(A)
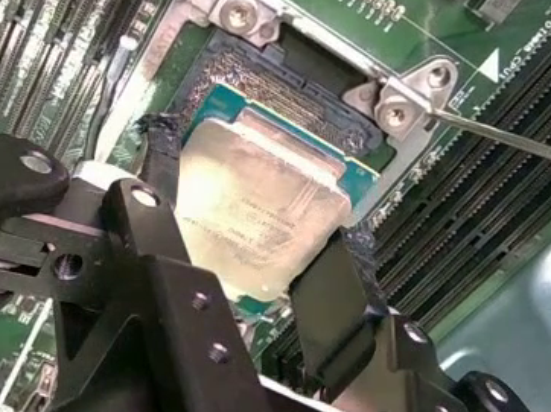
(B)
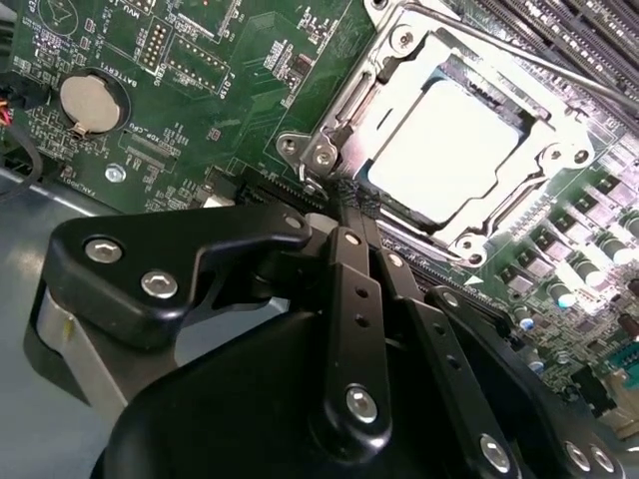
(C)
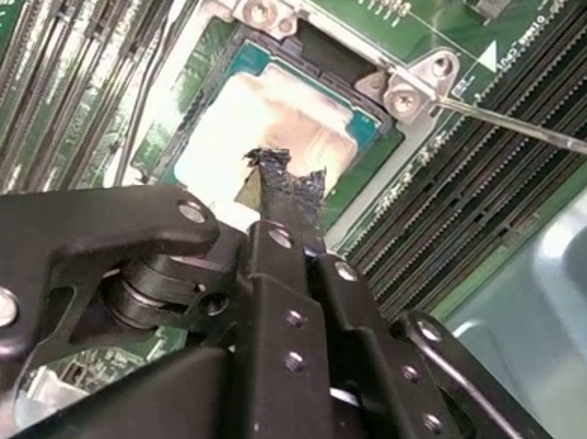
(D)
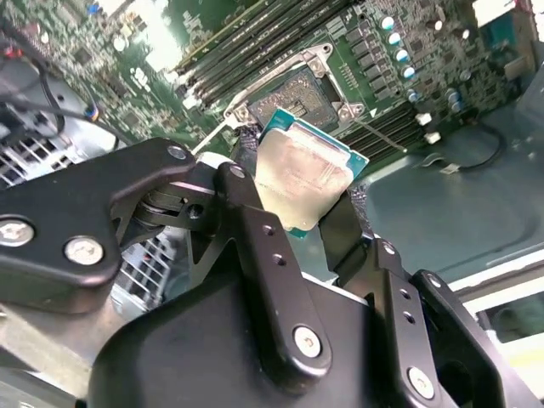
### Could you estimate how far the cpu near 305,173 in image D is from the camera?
143 mm.

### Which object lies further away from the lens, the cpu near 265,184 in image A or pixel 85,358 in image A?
The cpu near 265,184 in image A.

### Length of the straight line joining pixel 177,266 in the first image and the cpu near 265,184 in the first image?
57 mm.

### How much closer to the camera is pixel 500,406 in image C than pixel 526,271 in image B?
61 mm.

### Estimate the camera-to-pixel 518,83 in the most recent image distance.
262 mm.

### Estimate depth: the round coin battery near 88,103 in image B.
135 mm.

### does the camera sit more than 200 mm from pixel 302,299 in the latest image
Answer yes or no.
No.

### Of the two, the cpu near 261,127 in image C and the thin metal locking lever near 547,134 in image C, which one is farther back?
The cpu.

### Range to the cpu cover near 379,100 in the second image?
132 mm.

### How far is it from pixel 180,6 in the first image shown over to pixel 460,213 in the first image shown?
93 mm.

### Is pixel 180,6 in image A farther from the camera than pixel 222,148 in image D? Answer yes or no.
No.

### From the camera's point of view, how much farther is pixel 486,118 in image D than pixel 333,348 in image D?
203 mm.

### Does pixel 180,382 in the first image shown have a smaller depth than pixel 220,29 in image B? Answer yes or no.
Yes.

